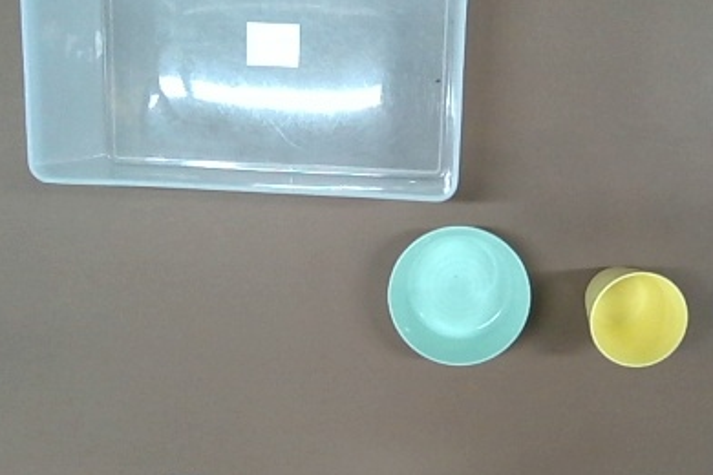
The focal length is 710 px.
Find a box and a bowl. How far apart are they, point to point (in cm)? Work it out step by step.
Box: pixel (59, 30), depth: about 54.7 cm
Bowl: pixel (461, 295), depth: about 63.8 cm
Gap in the image plane: about 37.8 cm
Depth gap = 63.8 - 54.7 = 9.1 cm
Straight-line distance = sqrt(gap in the image plane^2 + depth gap^2) = sqrt(37.8^2 + 9.1^2) = 38.9 cm
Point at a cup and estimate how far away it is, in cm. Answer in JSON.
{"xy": [640, 318], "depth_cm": 58.6}
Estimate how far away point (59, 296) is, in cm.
64.1
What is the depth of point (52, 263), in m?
0.636
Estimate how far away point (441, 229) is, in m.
0.611
